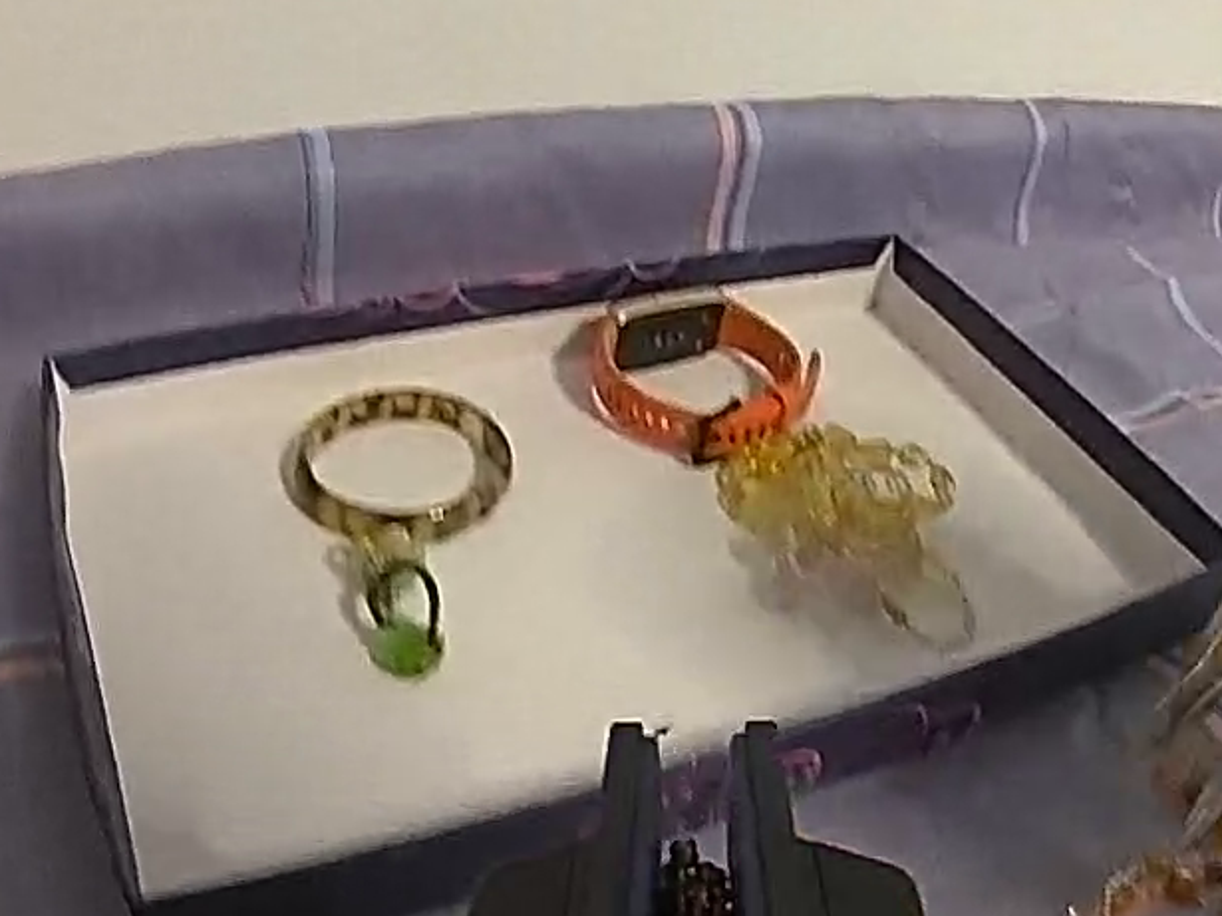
Input: How wide is the orange watch, so I know how far to open the claw? Reply in plain English.
Output: The breadth of the orange watch is about 7 centimeters.
Input: Find the distance between the orange watch and the camera. Reply in plain English.
Output: The orange watch has a depth from the camera of 39 centimeters.
